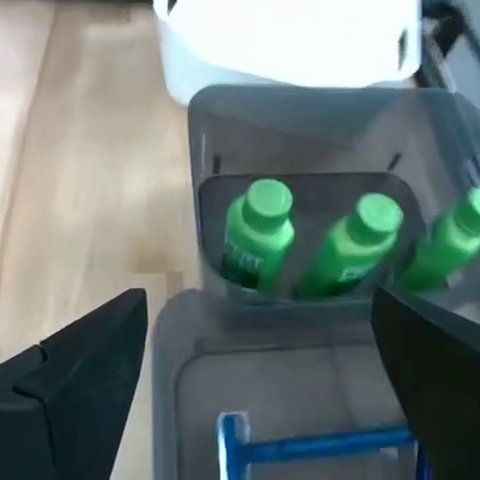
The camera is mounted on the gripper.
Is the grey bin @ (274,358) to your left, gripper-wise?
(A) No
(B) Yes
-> A
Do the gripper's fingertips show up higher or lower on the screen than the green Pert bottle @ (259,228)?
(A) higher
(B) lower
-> B
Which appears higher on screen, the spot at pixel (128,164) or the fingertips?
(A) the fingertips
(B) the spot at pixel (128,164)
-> B
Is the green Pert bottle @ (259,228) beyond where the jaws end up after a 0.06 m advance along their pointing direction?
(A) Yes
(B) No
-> A
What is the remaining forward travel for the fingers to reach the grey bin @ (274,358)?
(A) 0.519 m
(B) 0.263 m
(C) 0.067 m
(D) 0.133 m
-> D
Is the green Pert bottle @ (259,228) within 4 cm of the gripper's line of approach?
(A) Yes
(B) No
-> A
